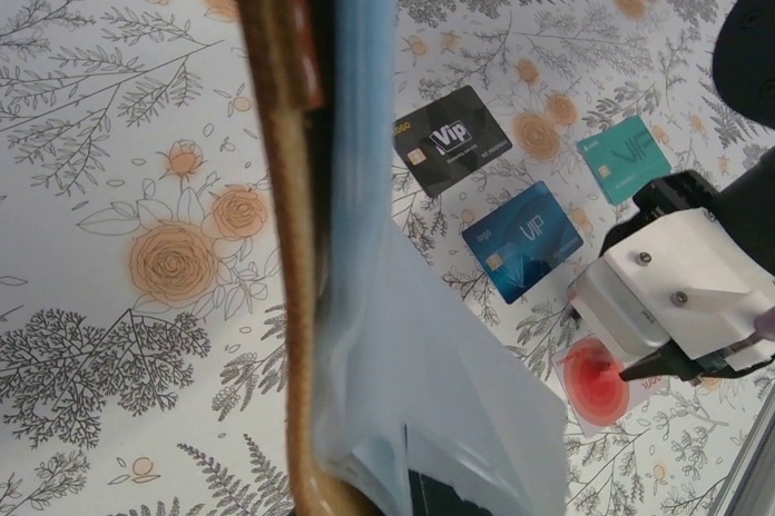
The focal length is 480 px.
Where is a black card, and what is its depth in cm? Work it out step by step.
Location: (451, 138)
Edges: (427, 105), (470, 173)
Size in pixels = √((470 − 427)² + (173 − 105)²) = 80 px
Actual size ≈ 5.3 cm
Depth = focal length × actual size ÷ size in pixels = 480 × 5.3 ÷ 80 = 31.8 cm
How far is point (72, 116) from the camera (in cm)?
23.1
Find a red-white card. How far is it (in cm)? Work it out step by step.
Location: (605, 397)
Edges: (585, 338), (628, 412)
Size in pixels = √((628 − 585)² + (412 − 338)²) = 86 px
Actual size ≈ 5.5 cm
Depth = focal length × actual size ÷ size in pixels = 480 × 5.5 ÷ 86 = 30.7 cm
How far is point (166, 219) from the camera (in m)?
0.23
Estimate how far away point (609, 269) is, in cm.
20.0
